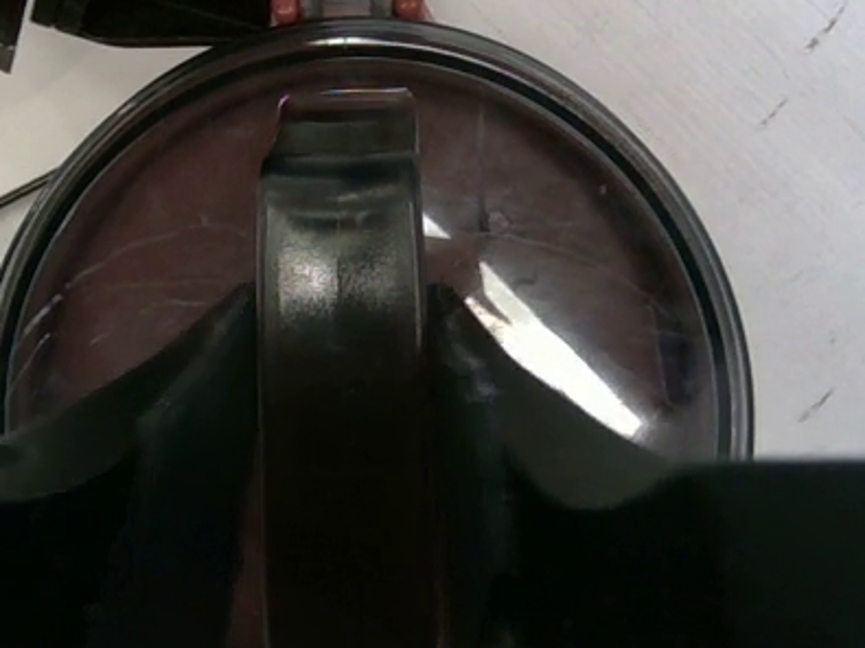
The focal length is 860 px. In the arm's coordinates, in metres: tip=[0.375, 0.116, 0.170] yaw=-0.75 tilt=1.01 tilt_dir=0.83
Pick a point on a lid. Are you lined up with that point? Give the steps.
Lid: pixel (563, 233)
Where the gripper would land if it went straight down: (345, 303)
Gap right in the picture ≈ 0.040 m
Gap up in the picture ≈ 0.013 m
Picture right, in the arm's axes = (cos(yaw), sin(yaw)) = (cos(-0.75), sin(-0.75)) = (0.732, -0.682)
Picture up, in the arm's axes = (-sin(yaw), cos(yaw)) = (0.682, 0.732)
Move = gap right × picture right + gap up × picture up = 0.040 × (0.732, -0.682) + 0.013 × (0.682, 0.732) = (0.038, -0.018) m
Target = tip + move = (0.375, 0.116) + (0.038, -0.018) = (0.413, 0.098) m
Distance to move = √(0.038² + (-0.018)²) = 0.042 m
Lined up (within 0.02 m)? 0.042 ≥ 0.02, so no
